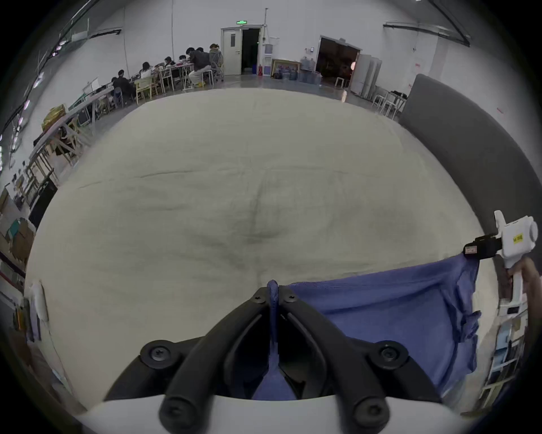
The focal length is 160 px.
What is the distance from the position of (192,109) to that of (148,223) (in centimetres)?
60.0

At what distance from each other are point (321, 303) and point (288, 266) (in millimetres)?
83

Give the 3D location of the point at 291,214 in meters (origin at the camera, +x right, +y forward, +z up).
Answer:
(0.033, 0.261, 0.005)

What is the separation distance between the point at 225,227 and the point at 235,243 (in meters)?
0.032

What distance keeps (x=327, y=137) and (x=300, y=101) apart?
0.435 metres

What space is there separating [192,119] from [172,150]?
0.730 feet

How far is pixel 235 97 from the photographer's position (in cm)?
67.1

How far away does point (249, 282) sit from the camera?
195 mm

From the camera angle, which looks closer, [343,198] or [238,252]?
[238,252]

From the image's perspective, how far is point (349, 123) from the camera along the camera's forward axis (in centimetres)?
57.2

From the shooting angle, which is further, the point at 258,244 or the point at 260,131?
the point at 260,131

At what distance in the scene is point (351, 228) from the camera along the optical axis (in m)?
0.256

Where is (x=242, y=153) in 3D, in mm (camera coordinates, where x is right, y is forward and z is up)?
(-66, 350, 148)

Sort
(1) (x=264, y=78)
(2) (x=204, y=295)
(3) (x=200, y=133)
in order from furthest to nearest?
(1) (x=264, y=78) → (3) (x=200, y=133) → (2) (x=204, y=295)

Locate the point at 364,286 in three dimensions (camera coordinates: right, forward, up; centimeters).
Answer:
(13.2, 18.8, -9.7)

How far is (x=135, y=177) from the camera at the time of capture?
11.31 inches

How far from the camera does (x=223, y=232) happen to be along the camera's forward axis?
231 mm

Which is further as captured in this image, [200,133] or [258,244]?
[200,133]

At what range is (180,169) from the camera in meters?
0.308

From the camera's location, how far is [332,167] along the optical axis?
351mm

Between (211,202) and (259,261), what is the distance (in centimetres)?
13.1

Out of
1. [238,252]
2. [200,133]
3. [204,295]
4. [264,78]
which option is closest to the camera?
[204,295]

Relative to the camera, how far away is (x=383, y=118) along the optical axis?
828 mm
